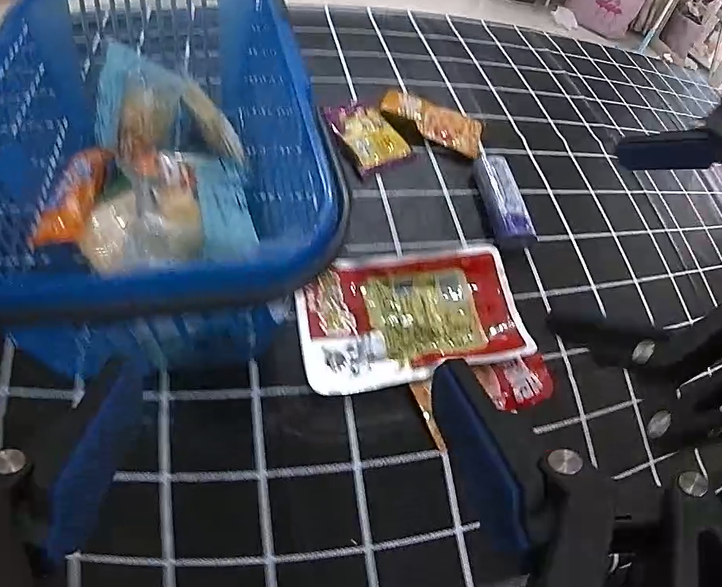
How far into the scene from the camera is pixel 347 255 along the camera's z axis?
1.036ft

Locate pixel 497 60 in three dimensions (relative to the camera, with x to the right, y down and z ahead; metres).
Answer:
(0.161, -0.251, 0.484)

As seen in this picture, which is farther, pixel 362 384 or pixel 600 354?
pixel 362 384

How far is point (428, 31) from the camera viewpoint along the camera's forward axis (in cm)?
48.8

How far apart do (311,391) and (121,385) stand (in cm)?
17.6

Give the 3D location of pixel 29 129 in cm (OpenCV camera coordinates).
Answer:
(-20.5, -9.9, 24.0)

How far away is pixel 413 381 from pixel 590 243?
202 mm

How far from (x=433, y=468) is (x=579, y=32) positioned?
184.0cm

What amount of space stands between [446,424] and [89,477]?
7.7 cm

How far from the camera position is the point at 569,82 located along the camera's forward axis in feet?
1.623

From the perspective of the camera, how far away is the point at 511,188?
35.0 centimetres

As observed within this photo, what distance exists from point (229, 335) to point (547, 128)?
370mm

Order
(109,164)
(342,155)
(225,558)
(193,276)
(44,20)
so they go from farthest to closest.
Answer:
(342,155) → (109,164) → (44,20) → (225,558) → (193,276)

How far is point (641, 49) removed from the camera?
1483 millimetres

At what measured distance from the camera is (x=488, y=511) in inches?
3.36

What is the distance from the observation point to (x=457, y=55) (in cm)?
47.1

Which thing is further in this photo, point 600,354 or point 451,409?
point 600,354

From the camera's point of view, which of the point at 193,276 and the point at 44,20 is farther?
the point at 44,20

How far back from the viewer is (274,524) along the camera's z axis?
226mm

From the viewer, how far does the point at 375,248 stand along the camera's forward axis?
323 millimetres

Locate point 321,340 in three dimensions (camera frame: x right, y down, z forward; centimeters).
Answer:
(-2.2, 2.7, 27.8)

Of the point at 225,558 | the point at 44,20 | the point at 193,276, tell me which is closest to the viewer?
the point at 193,276

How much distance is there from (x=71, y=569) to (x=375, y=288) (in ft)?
0.783
